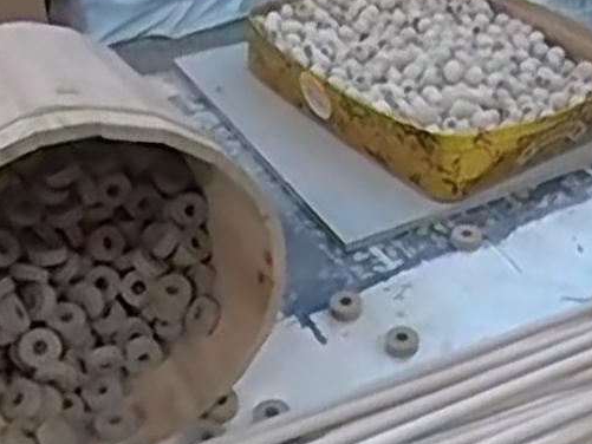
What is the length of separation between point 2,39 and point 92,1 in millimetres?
1723

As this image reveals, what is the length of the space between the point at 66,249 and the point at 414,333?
0.250 meters

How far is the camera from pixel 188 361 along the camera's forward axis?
2.155 feet

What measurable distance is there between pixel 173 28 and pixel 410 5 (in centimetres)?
137.8

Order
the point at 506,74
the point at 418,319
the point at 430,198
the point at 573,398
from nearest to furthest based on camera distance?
1. the point at 573,398
2. the point at 418,319
3. the point at 430,198
4. the point at 506,74

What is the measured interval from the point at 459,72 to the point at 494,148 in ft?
0.443

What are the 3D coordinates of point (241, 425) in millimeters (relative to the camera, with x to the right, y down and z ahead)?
(-35, 133, 628)

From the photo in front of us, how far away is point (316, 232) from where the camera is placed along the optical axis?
0.809 m

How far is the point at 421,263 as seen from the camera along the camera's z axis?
2.522 ft

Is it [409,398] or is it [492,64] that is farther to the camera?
[492,64]

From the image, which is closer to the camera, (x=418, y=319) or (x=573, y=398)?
(x=573, y=398)

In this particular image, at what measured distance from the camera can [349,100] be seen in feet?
2.783

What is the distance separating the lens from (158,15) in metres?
2.347

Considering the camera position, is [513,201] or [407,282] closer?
[407,282]

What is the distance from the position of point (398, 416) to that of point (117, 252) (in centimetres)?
22.6

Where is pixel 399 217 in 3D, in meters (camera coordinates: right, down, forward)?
(0.090, -0.004, 0.811)

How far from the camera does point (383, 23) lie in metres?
1.060

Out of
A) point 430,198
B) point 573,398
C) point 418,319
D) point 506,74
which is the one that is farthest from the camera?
point 506,74

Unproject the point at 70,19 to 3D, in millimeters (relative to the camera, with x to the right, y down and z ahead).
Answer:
(-534, -484, 2310)

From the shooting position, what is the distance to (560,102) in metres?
0.877

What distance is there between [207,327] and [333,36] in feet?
1.491

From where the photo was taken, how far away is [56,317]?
25.40 inches

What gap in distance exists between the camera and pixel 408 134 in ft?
2.666
